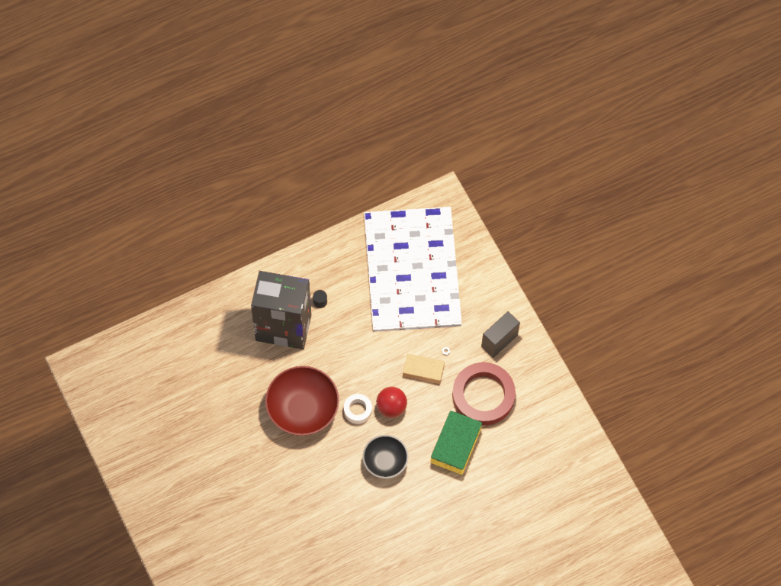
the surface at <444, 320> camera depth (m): 3.91
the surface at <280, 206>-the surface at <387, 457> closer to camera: surface at <387, 457>
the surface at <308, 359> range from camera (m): 3.89
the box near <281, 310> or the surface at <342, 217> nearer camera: box near <281, 310>
